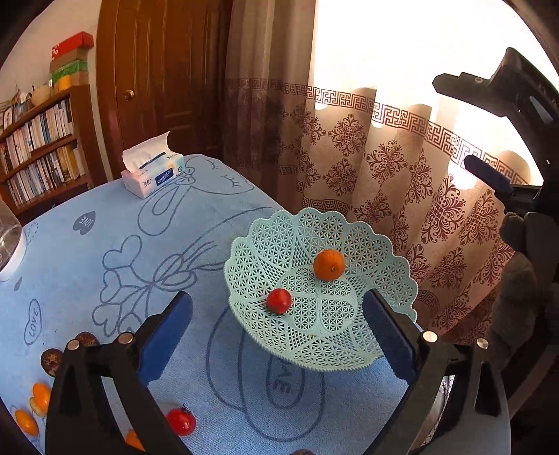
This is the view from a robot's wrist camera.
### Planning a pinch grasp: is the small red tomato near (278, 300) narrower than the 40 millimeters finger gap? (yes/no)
Yes

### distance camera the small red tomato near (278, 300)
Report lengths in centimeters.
I'd estimate 21.8 centimeters.

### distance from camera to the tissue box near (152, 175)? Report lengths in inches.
I'd estimate 14.6 inches.

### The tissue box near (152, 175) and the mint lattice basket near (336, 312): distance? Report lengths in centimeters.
I'd say 40.5 centimeters.

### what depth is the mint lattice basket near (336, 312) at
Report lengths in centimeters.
23.2 centimeters, roughly.

